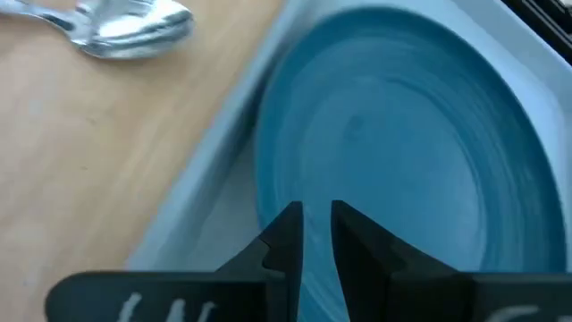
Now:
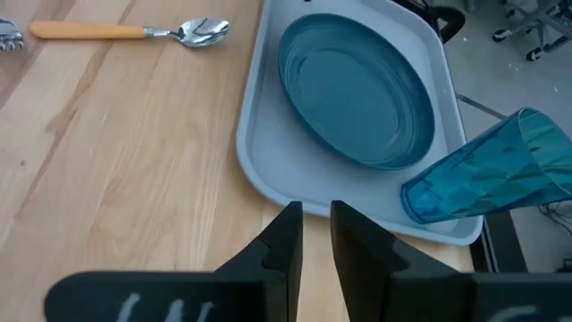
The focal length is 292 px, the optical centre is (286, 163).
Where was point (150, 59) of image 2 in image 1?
out of view
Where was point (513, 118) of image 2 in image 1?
out of view
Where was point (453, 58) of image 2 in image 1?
hidden
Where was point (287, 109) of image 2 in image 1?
hidden
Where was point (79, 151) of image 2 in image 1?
out of view
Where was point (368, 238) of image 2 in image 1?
on the gripper
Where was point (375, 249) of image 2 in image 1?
on the gripper
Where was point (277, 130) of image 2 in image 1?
hidden
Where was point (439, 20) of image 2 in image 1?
out of view
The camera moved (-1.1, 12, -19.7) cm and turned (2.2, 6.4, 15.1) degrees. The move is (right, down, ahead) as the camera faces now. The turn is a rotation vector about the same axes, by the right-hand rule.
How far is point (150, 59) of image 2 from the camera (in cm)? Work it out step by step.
In image 1: out of view, so can't triangulate
Depth ≈ 30.0 cm
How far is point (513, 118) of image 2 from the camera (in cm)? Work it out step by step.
In image 1: out of view, so can't triangulate
Depth ≈ 25.7 cm
